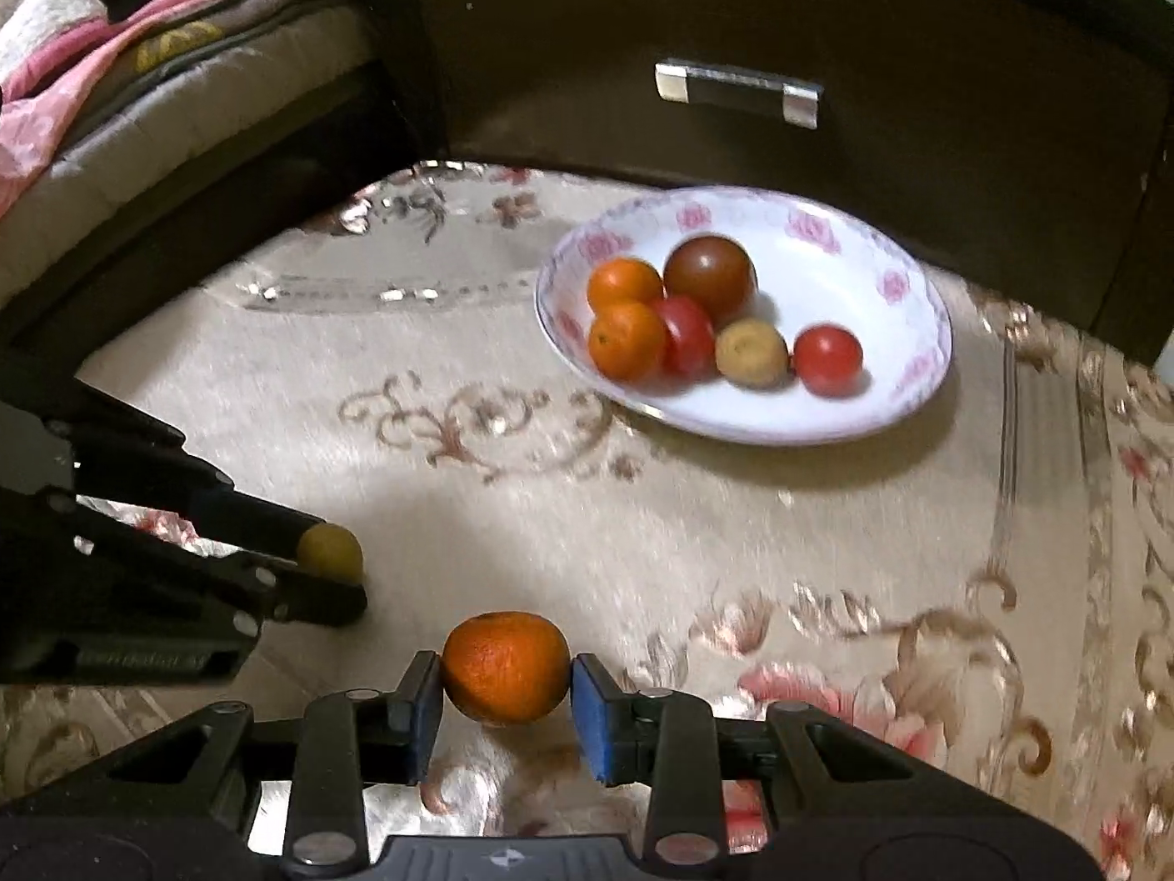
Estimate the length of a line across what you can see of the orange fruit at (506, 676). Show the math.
Real size ≈ 2.6 cm
Endpoints: (506, 612), (506, 724)
Size in the image = 724 − 612 = 112 px
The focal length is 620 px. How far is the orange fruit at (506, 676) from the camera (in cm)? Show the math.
Depth = focal length × real size ÷ size in the image = 620 × 2.6 ÷ 112 = 14.4 cm
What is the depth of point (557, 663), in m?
0.135
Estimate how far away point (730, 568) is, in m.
0.198
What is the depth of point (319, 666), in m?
0.203
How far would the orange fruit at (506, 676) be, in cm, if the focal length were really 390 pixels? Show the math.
Depth = focal length × real size ÷ size in the image = 390 × 2.6 ÷ 112 = 9.1 cm
